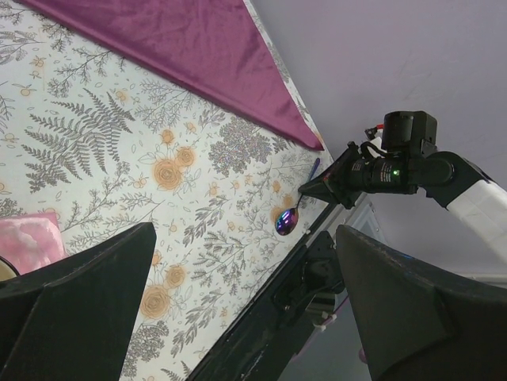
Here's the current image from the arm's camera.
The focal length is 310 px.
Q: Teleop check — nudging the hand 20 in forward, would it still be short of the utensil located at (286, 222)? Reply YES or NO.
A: NO
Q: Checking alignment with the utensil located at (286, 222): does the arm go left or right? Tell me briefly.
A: right
